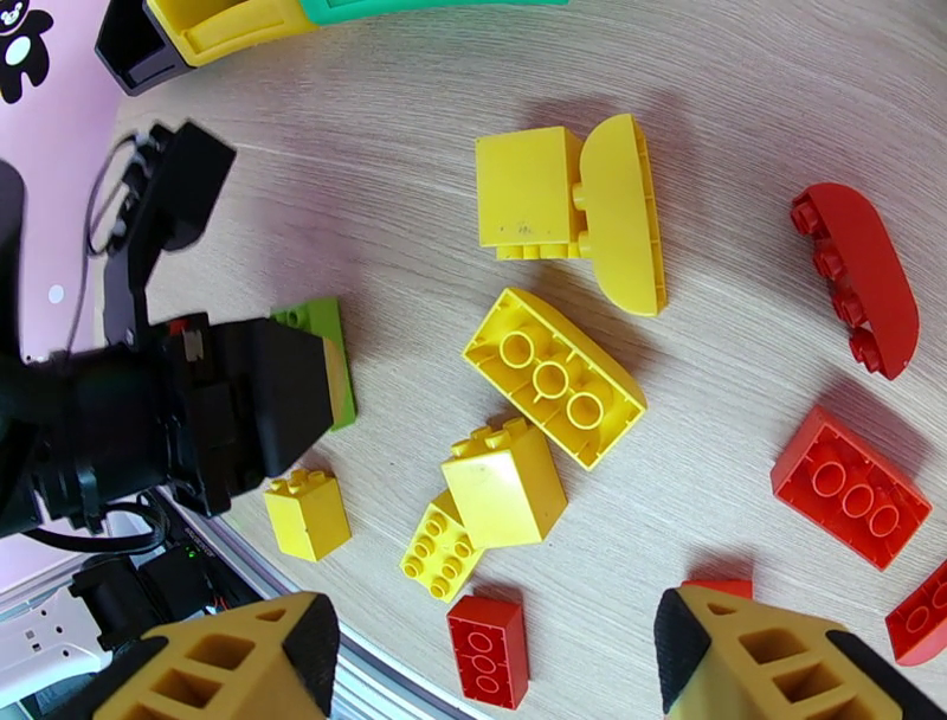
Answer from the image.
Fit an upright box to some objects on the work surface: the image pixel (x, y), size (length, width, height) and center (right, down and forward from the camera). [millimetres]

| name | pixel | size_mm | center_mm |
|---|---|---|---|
| red toy brick | [871, 291] | [61, 28, 32] | [121, -28, 120] |
| red toy brick | [826, 473] | [75, 33, 24] | [138, 45, 132] |

